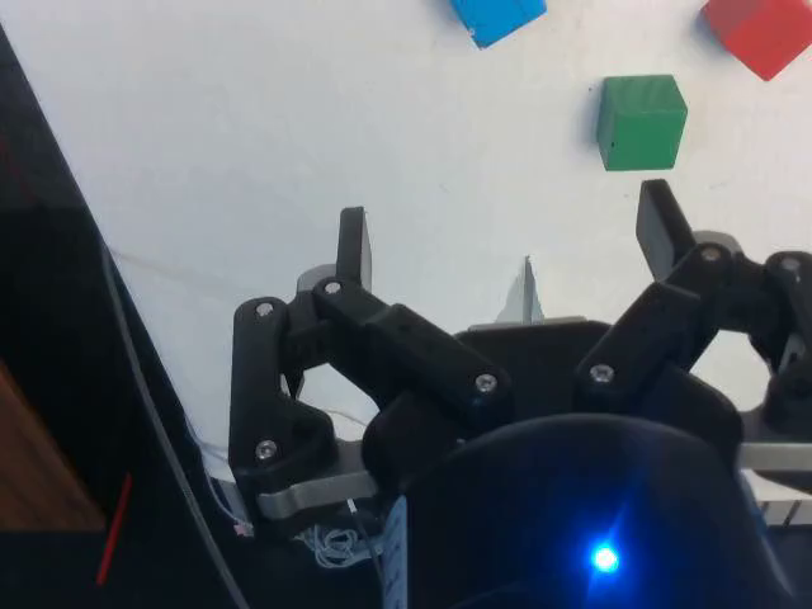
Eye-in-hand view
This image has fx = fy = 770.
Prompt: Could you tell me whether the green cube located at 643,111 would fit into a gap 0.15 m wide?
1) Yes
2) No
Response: 1) Yes

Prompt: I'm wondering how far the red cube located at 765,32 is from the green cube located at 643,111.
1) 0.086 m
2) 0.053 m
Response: 1) 0.086 m

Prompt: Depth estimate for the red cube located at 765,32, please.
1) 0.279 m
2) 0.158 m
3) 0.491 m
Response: 3) 0.491 m

